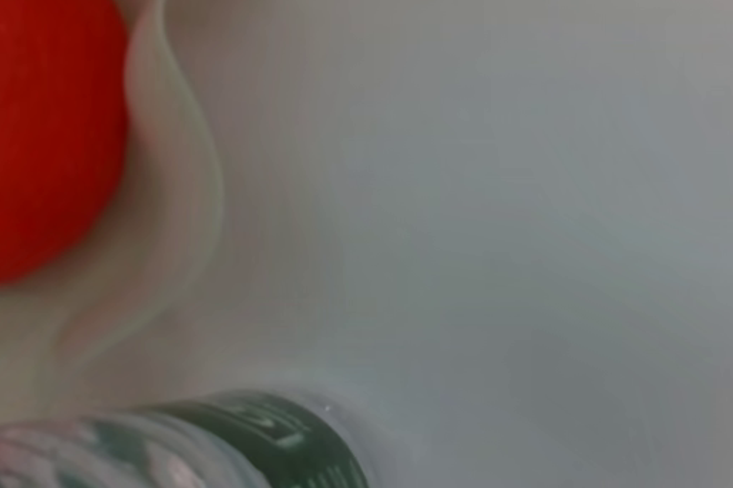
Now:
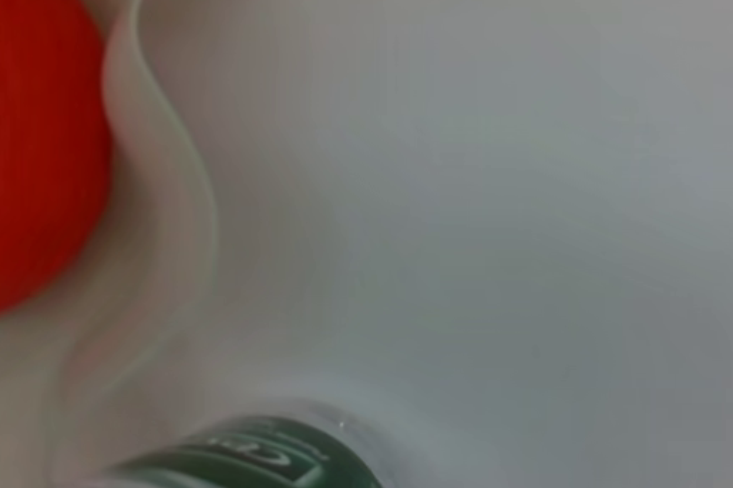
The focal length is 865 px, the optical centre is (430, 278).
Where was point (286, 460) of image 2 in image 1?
[270, 423]
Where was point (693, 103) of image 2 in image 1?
[675, 127]
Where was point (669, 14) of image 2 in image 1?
[656, 45]
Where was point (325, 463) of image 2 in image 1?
[306, 432]
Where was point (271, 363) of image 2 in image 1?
[262, 349]
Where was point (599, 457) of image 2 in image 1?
[569, 456]
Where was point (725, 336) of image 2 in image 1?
[694, 347]
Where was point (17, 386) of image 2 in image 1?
[18, 357]
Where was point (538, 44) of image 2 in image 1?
[534, 65]
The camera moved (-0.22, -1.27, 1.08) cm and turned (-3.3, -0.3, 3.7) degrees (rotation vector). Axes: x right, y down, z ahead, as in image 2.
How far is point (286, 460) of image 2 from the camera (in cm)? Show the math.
In image 1: (270, 423)
Lens distortion: small
With the camera's turn undone = (270, 423) rotated by (3.3, 0.3, -3.7) degrees = (284, 382)
Parallax in y = 382 - 460 = -78 px
Pixels from centre = 382 - 278 = 104 px
Depth = (focal length × move down - pixels from centre × move ahead) / parallax = (865 × (-1.27) - 104 × 1.08) / (-78) = (-1098.55 - 112.32) / (-78) = -1210.87 / (-78) = 15.5 cm
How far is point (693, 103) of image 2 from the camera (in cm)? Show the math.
In image 1: (675, 127)
Lens distortion: small
With the camera's turn undone = (675, 127) rotated by (3.3, 0.3, -3.7) degrees = (671, 59)
Parallax in y = 59 - 103 = -44 px
Pixels from centre = 59 - 278 = -219 px
Depth = (focal length × move down - pixels from centre × move ahead) / parallax = (865 × (-1.27) - (-219) × 1.08) / (-44) = (-1098.55 - (-236.52)) / (-44) = -862.03 / (-44) = 19.6 cm
